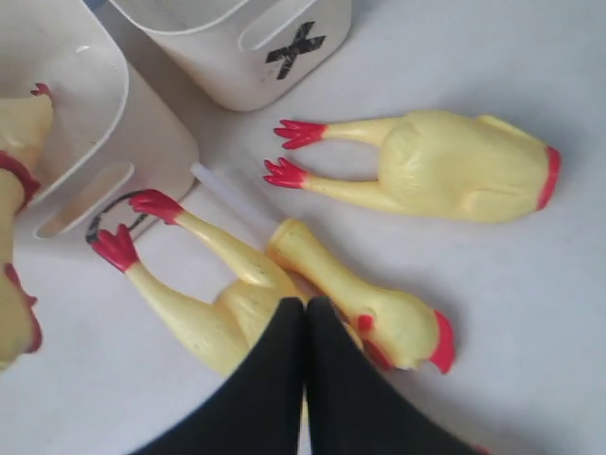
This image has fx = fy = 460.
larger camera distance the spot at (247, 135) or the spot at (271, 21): the spot at (247, 135)
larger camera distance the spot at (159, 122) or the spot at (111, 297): the spot at (111, 297)
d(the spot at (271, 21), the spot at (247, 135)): 12 cm
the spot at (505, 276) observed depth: 36 cm
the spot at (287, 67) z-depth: 40 cm
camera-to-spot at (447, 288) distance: 37 cm
